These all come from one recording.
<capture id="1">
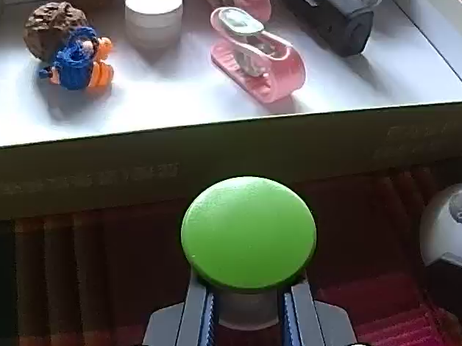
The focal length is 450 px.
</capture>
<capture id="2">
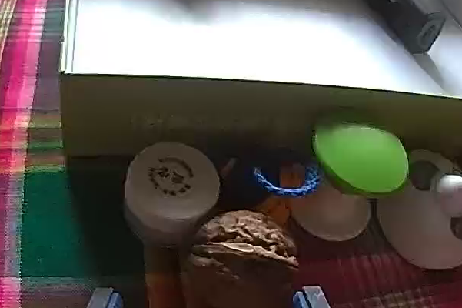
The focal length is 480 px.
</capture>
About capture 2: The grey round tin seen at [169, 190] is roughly 3.0 centimetres across.
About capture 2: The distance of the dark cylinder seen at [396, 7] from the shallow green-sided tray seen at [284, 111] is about 13.0 centimetres.
